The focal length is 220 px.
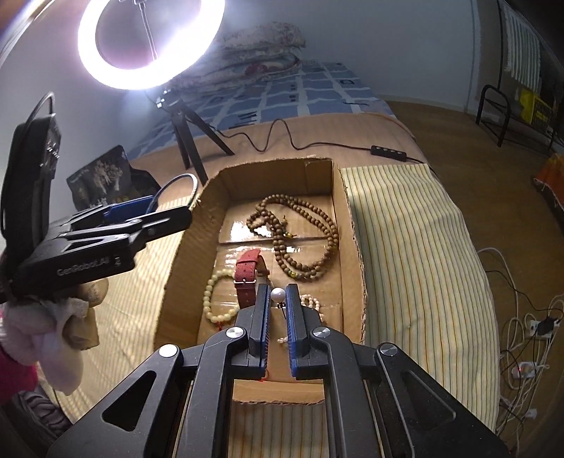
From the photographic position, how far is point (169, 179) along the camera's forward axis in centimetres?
44.6

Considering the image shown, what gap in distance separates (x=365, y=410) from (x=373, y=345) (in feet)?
0.551

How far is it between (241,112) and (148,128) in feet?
1.878

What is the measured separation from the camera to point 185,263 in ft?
0.729

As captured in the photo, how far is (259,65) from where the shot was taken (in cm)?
82.3

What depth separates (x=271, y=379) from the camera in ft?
0.570

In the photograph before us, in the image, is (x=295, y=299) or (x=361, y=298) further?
(x=361, y=298)

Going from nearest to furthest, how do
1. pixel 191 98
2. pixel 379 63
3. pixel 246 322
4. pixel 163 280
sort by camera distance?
pixel 246 322
pixel 163 280
pixel 191 98
pixel 379 63

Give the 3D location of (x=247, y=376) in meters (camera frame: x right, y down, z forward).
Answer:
(-0.010, 0.051, 0.065)

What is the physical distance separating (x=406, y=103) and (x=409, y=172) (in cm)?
150.2

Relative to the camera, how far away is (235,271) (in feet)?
0.623

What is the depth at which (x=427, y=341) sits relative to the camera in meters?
0.163

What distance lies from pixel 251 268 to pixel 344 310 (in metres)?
0.099

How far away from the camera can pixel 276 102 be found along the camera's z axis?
0.647m

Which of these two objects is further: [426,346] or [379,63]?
[379,63]

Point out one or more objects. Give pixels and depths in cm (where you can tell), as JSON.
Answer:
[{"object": "pearl earring", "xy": [277, 294]}, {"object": "red watch strap", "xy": [247, 278], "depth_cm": 18.6}]

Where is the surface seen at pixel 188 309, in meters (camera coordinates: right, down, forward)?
(-0.095, 0.081, 0.210)

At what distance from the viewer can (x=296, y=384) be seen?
0.165 meters
